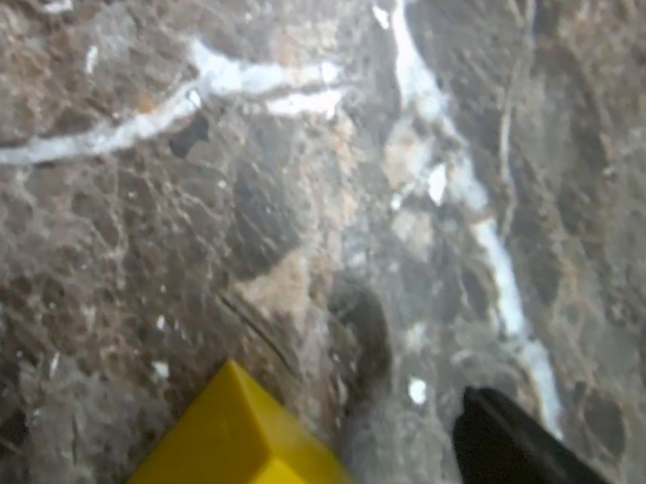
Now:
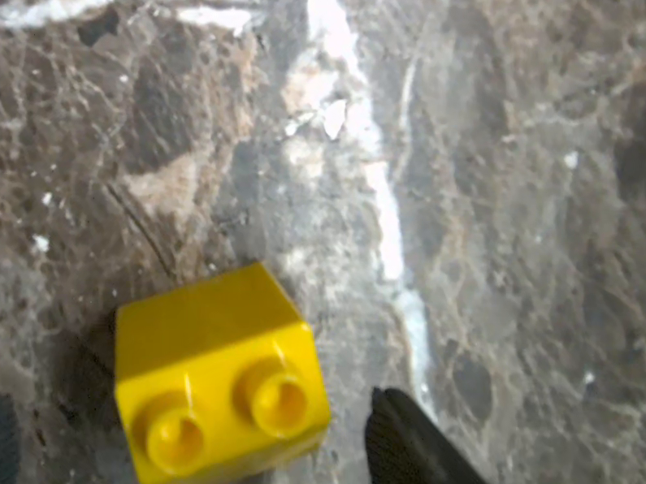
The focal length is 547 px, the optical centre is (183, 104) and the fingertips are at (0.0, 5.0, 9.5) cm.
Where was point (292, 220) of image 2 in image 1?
[409, 294]
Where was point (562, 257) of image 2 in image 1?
out of view
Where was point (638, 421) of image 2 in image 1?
out of view
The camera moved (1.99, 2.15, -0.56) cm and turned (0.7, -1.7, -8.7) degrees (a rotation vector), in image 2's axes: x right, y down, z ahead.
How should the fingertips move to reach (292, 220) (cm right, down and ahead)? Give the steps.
In image 1: (409, 294)
Lens distortion: small
Without the rotation = (409, 294) rotated by (-0.7, 1.7, 8.7) degrees = (397, 338)
Shift in y = 338 - 220 = 118 px
Pixels from centre = 338 - 104 = 234 px
Depth = (focal length × move down - pixels from centre × move ahead) / shift = (547 × 2.15 - 234 × (-0.56)) / 118 = (1176.05 - (-131.04)) / 118 = 1307.09 / 118 = 11.1 cm
Right of the camera ≈ 2.2 cm
Down from the camera ≈ 2.2 cm
Offset = (right, down, depth) - fingertips = (2.2, 2.2, 11.1) - (0.0, 5.0, 9.5) = (2.2, -2.8, 1.6) cm
Between the fingers? no
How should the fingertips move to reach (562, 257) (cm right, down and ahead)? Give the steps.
In image 1: out of view, so can't triangulate
Depth by eye ≈ 12.2 cm
Right of the camera ≈ 8.5 cm
Down from the camera ≈ 3.2 cm
Offset = (right, down, depth) - fingertips = (8.5, 3.2, 12.2) - (0.0, 5.0, 9.5) = (8.5, -1.8, 2.7) cm
Between the fingers? no
